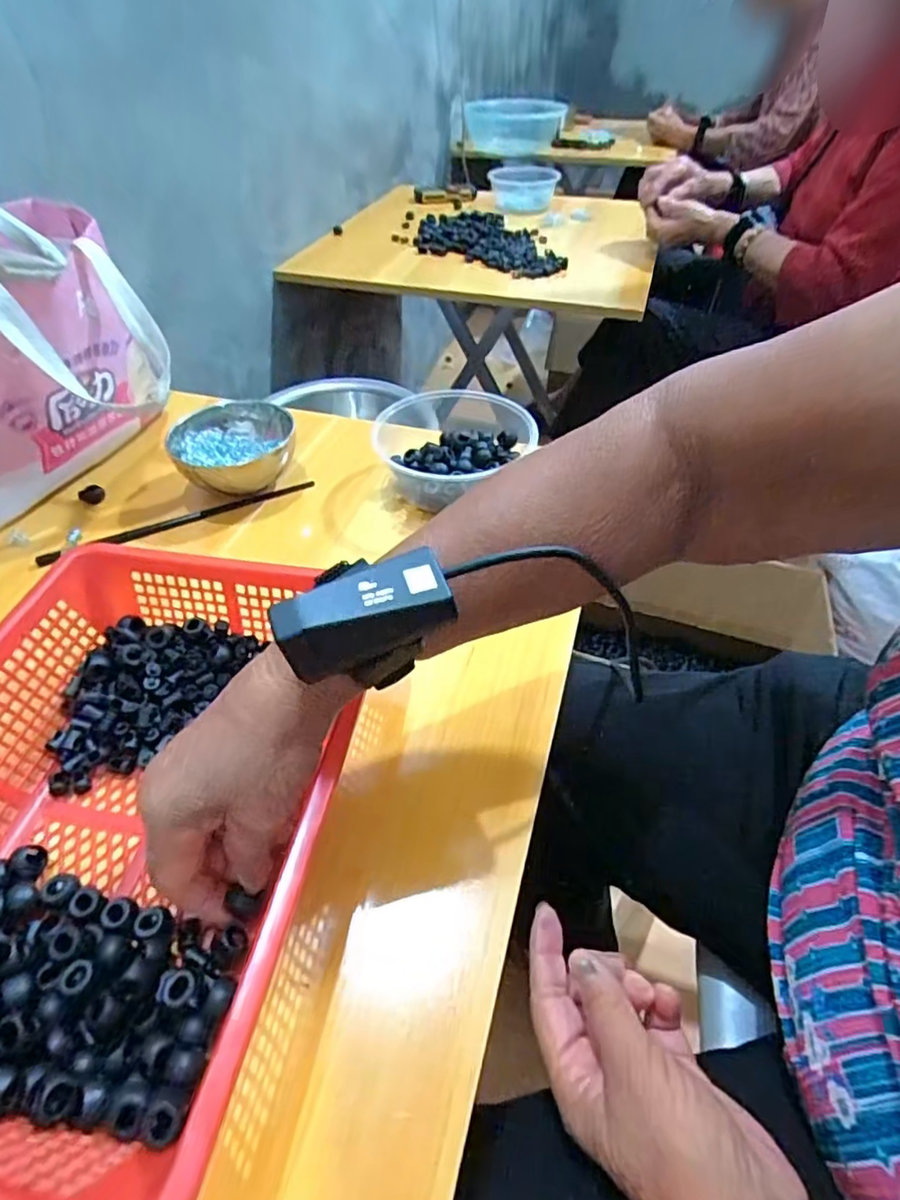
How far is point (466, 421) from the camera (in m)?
0.520
